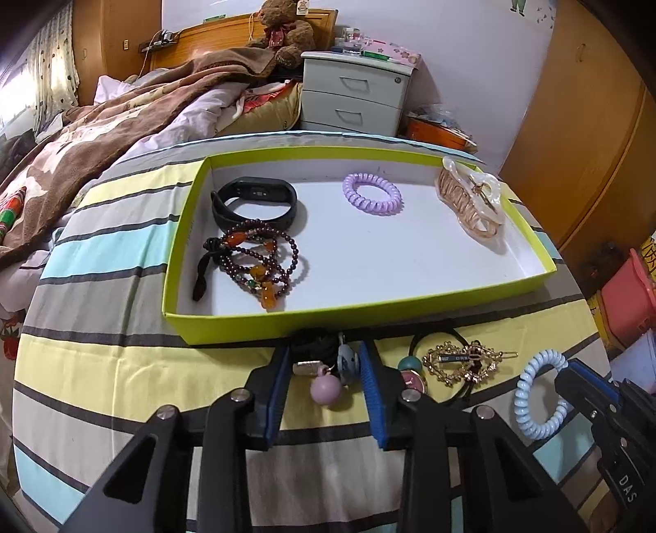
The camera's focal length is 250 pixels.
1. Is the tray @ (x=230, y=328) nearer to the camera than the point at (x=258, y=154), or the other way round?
The tray @ (x=230, y=328).
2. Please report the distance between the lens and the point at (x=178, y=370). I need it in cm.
11.3 centimeters.
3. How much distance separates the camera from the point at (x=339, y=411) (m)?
0.113 meters.
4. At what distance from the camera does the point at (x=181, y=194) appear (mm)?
192 millimeters.
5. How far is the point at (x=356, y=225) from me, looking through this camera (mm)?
184 millimeters.
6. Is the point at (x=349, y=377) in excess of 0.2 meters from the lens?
No.
